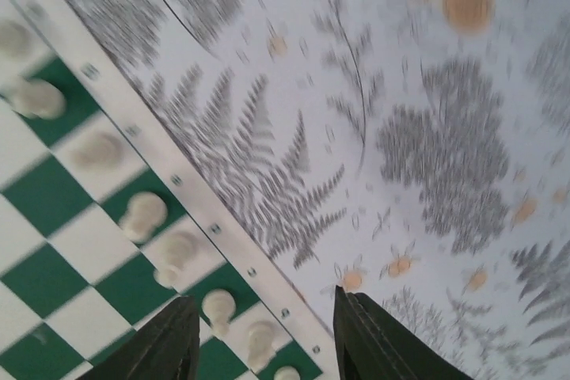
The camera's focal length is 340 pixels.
Next: overall length of the white pawn at (218,305). Use cm.
about 2.5 cm
To pick up the white pawn at (218,305), how wide is it across? Use cm.
about 1.8 cm
Tell me how far into the scene the white pawn at (218,305) sits, measured from the camera. Use cm.
about 21.0 cm
Camera-to-board at (46,292) range? Use cm.
about 20.1 cm
